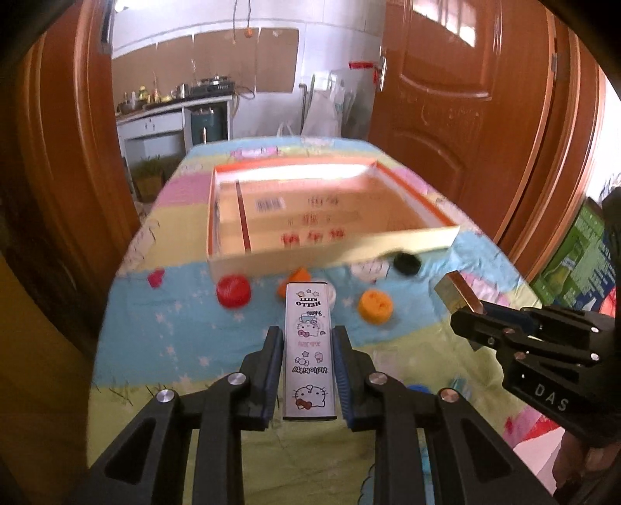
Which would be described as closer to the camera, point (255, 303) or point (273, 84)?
point (255, 303)

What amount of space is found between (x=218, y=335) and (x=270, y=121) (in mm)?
2097

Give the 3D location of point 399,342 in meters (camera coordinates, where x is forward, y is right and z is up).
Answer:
(0.185, 0.077, -0.060)

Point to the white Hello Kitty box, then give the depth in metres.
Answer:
[309, 349], 0.114 metres

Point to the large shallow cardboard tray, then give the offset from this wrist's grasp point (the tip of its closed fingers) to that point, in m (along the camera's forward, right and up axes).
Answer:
(330, 256), offset (0.096, 0.021, 0.049)

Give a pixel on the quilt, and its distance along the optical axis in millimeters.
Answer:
(174, 329), 172 millimeters

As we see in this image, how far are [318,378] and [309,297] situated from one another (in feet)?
0.15

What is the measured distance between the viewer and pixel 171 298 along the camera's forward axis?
0.19 metres

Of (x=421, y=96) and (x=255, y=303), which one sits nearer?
(x=255, y=303)

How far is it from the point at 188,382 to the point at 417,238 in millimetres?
262

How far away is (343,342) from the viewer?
10.4 centimetres

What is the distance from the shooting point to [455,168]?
1.997 feet

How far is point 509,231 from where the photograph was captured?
497 mm

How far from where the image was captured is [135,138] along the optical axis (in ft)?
4.00

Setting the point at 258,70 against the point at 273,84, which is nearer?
the point at 258,70

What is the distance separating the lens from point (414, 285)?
9.18 inches

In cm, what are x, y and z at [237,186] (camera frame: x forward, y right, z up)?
(35.2, -11.4, 13.6)

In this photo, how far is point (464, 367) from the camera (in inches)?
6.55

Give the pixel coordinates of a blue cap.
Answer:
[417,388]

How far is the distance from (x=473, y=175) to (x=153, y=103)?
1.95 meters

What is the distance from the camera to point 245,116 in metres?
1.66
